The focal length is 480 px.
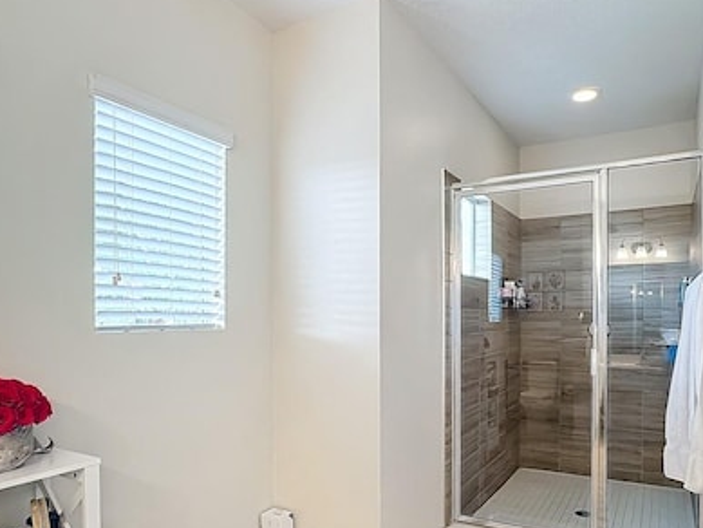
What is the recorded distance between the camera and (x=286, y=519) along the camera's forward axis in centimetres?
229

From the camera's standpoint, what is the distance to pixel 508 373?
11.0ft

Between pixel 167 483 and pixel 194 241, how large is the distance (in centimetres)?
102

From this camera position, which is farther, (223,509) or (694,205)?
(694,205)

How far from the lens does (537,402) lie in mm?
3393

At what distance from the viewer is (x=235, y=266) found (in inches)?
92.8

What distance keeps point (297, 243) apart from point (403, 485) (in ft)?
4.33

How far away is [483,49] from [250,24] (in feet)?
4.19

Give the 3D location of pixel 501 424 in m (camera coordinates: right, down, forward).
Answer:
(1.08, 1.15, 3.29)

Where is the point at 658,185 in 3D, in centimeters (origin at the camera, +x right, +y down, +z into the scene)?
(197, -49, 298)

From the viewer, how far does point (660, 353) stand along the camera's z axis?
2.98 meters

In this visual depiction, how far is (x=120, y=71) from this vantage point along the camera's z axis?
1.96m

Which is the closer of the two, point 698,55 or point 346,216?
point 346,216

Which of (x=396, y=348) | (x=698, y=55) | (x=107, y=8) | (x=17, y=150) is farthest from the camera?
(x=698, y=55)

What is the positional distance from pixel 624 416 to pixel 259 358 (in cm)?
231

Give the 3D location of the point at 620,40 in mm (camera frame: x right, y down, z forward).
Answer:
(1487, -1211, 2641)

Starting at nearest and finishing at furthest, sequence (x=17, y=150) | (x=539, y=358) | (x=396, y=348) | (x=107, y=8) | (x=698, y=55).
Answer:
(x=17, y=150) < (x=107, y=8) < (x=396, y=348) < (x=698, y=55) < (x=539, y=358)

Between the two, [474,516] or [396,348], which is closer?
[396,348]

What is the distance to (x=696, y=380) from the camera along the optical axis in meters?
1.52

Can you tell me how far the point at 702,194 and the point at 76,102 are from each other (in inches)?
112

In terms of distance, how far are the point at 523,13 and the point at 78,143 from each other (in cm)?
208

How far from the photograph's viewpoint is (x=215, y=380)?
220cm

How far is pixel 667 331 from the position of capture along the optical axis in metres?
3.01
